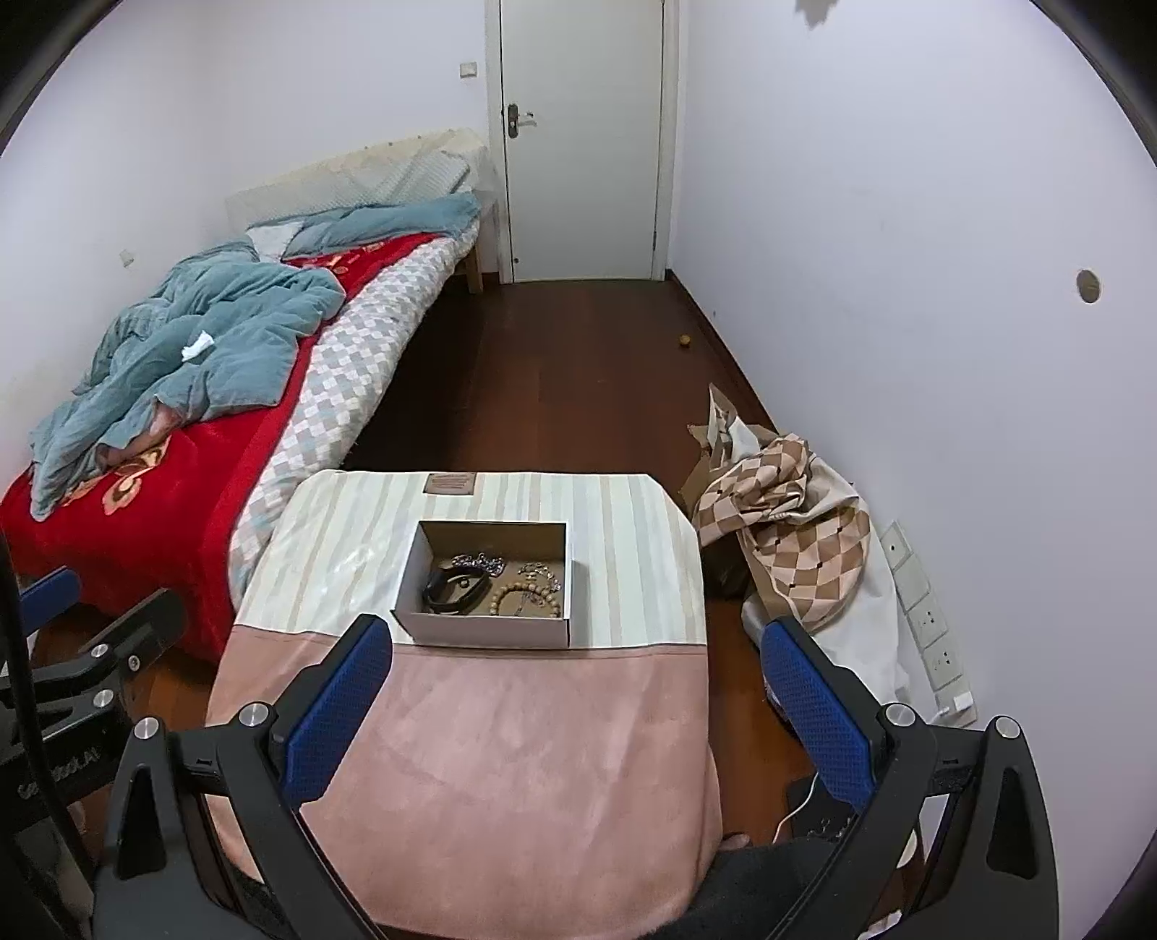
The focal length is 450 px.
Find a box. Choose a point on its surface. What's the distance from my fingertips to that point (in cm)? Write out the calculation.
Where the fingertips would meet: at (579, 614), depth ≈ 12.9 cm
Box: at (440, 540), depth ≈ 51.8 cm
Forward = object depth − fingertip depth = 51.8 − 12.9 = 38.9 cm
Right of the fingertips ≈ -16.4 cm
Down from the fingertips ≈ 2.3 cm
Straight-line distance = √(forward² + right² + down²) = √(38.9² + (-16.4)² + 2.3²) = 42.3 cm
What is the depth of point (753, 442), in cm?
105.8
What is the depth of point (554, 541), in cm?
51.6
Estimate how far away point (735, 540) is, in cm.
87.3
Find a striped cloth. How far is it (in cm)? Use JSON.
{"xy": [331, 562], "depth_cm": 53.0}
